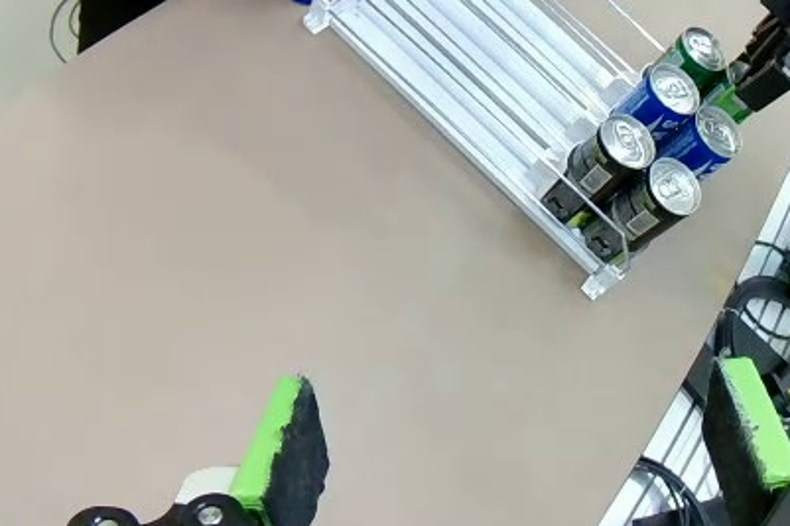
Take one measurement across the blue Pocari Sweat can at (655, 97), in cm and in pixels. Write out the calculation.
Physical size ≈ 5.3 cm
Edges: (638, 84), (687, 121)
Size in pixels = √((687 − 638)² + (121 − 84)²) = 61 px
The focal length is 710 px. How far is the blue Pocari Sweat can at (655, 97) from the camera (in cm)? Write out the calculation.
Distance from the camera = focal length × physical size ÷ size in pixels = 710 × 5.3 ÷ 61 = 61.7 cm
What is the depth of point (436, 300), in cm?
58.4
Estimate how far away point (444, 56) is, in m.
0.70
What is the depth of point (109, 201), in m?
0.52
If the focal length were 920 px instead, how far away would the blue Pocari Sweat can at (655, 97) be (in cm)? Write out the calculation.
Distance from the camera = focal length × physical size ÷ size in pixels = 920 × 5.3 ÷ 61 = 79.9 cm
